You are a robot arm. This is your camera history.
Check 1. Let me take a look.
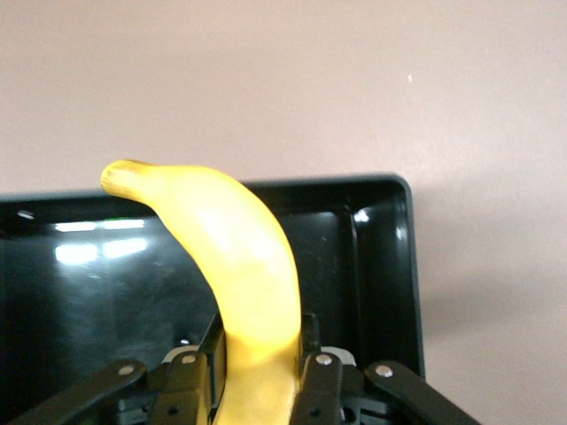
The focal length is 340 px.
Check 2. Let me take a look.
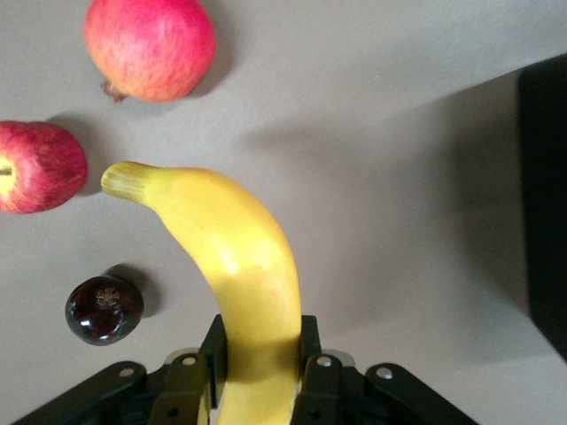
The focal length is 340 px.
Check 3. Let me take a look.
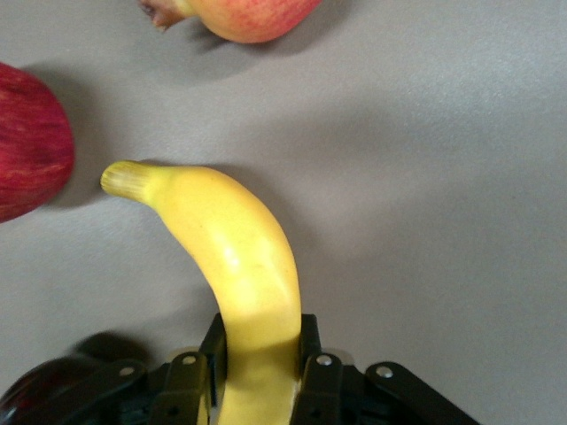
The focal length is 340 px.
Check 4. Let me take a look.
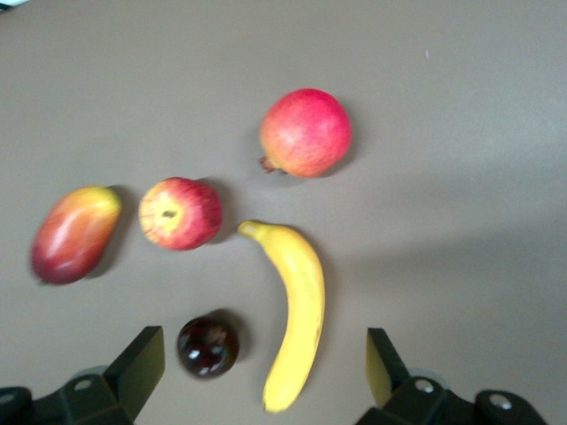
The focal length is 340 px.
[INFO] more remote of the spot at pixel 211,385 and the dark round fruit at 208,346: The spot at pixel 211,385.
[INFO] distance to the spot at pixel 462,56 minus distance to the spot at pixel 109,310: -7.7 centimeters.
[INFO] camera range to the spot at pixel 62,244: 33.6 centimeters.
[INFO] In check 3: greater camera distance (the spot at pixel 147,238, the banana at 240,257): The spot at pixel 147,238.
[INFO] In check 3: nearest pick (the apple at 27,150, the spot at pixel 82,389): The spot at pixel 82,389.
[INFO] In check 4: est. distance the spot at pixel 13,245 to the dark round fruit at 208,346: 28.5 centimeters.
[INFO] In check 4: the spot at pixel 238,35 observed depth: 35.0 centimeters.
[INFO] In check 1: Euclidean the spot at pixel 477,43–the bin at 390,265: 24.0 centimeters.
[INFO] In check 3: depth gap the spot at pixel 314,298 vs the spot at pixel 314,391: 8.9 centimeters.
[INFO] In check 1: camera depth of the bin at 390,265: 25.1 centimeters.
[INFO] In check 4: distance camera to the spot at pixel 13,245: 41.0 centimeters.
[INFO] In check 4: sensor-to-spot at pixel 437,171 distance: 32.4 centimeters.
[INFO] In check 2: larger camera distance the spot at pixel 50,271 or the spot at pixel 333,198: The spot at pixel 50,271.
